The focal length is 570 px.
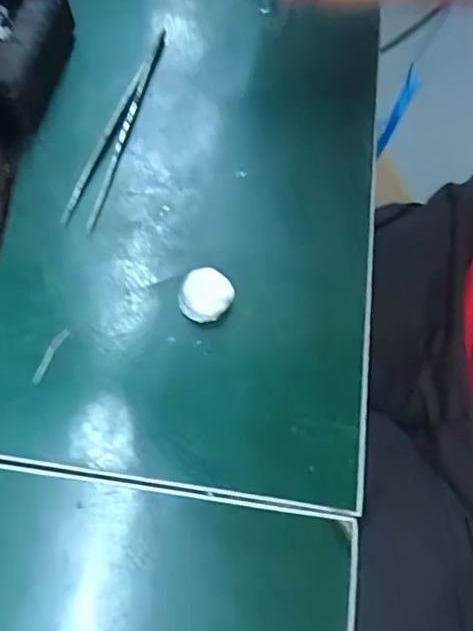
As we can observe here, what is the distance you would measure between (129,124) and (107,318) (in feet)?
0.347

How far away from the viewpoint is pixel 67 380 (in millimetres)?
268

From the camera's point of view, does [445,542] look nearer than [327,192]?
No

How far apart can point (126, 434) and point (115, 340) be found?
1.77 inches

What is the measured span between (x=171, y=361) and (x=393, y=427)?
0.222m

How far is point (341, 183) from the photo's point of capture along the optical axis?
0.319m

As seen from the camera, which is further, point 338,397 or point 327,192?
point 327,192

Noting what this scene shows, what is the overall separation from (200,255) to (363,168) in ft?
0.347

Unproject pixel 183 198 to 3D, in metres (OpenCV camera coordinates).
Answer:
(-0.028, -0.062, 0.299)

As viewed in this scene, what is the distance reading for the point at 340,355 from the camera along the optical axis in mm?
286

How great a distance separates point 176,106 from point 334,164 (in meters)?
0.094

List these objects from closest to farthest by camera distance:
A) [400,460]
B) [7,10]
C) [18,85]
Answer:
[18,85], [7,10], [400,460]

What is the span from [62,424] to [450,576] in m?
0.262

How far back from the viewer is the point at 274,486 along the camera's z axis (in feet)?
0.879

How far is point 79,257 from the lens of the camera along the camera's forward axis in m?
0.282

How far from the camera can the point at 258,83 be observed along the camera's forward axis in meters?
0.329

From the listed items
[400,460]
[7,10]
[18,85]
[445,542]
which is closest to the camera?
[18,85]

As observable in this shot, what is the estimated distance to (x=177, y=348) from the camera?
0.914 feet

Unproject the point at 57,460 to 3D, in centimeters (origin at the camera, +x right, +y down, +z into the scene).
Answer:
(-8.2, 6.6, 25.8)

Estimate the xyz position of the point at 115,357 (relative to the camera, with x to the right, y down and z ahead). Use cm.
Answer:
(-5.9, 2.0, 27.3)

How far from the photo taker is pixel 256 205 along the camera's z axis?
30.8cm

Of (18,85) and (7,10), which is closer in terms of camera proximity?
(18,85)

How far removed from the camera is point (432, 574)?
37.5cm
